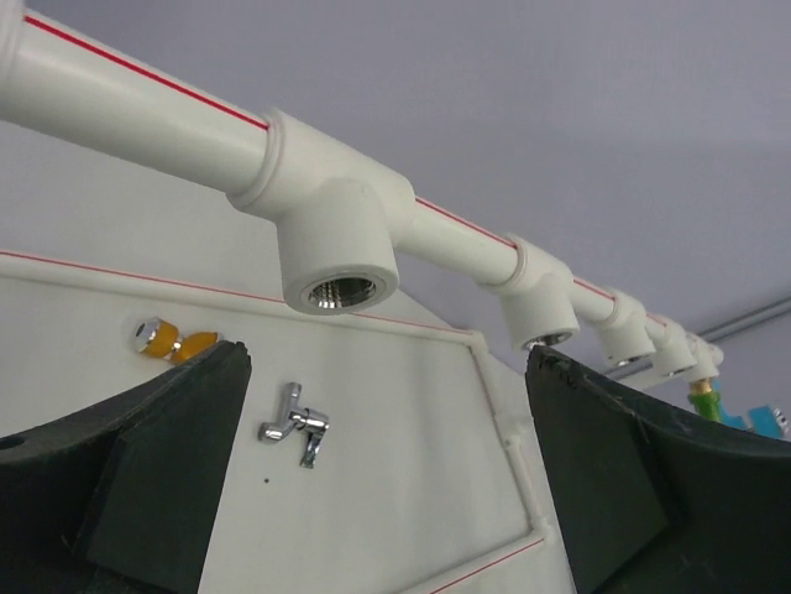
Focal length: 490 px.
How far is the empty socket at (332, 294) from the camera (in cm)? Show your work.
Real size ≈ 2.2 cm
Edge pixels: (308, 298), (375, 288)
Size in pixels = sqrt((375 - 308)^2 + (298 - 288)^2) = 68 px
Depth = focal length * real size / size in pixels = 490 * 2.2 / 68 = 15.9 cm
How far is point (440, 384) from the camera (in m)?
0.843
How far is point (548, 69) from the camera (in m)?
0.604
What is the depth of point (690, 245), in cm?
80.6
